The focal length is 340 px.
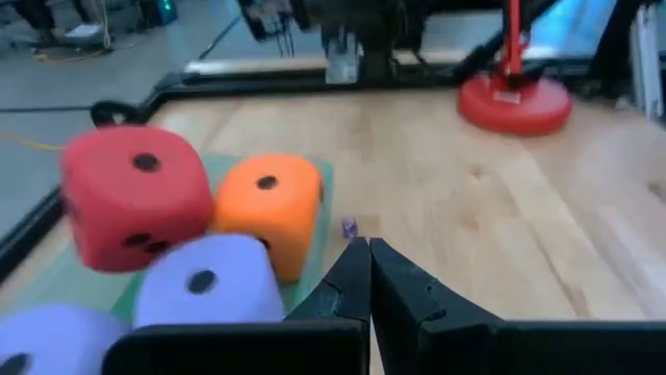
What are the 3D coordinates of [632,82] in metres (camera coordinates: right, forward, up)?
(0.422, 0.475, 0.154)

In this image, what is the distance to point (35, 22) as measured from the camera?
126.84 inches

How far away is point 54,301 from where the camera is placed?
28.3cm

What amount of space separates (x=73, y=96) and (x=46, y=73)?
30.09 inches

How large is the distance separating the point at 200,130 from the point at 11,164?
223.2 centimetres

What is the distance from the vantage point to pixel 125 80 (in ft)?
9.069

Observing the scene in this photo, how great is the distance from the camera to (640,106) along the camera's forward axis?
45.5cm

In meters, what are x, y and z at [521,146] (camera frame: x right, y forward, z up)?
(0.230, 0.414, 0.055)

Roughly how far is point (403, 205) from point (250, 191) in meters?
0.164

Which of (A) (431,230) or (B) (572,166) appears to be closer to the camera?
(A) (431,230)

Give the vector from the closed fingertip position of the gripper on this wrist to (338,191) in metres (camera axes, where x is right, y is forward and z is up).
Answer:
(-0.007, 0.262, 0.019)

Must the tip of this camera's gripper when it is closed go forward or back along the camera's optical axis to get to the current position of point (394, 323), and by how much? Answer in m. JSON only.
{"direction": "back", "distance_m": 0.034}

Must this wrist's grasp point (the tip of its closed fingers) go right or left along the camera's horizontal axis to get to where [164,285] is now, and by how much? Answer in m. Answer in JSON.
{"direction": "left", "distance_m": 0.110}

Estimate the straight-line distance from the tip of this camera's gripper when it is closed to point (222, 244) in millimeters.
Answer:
137

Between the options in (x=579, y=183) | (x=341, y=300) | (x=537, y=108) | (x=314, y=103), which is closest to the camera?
(x=341, y=300)

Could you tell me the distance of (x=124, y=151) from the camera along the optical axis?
222 millimetres

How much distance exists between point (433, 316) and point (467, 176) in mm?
344

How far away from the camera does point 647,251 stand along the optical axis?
0.946 feet

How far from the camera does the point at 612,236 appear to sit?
11.89 inches

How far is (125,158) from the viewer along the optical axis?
22.0 centimetres

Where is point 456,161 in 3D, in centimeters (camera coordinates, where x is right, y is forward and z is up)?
(14.2, 39.7, 3.4)

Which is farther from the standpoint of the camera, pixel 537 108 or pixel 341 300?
pixel 537 108

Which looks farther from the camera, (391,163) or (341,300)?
(391,163)

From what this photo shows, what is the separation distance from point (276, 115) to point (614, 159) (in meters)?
0.436

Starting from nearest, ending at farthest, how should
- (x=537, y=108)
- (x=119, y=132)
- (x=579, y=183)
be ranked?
(x=119, y=132), (x=579, y=183), (x=537, y=108)

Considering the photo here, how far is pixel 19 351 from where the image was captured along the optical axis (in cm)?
17.0

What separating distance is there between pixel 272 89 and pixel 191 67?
0.207m
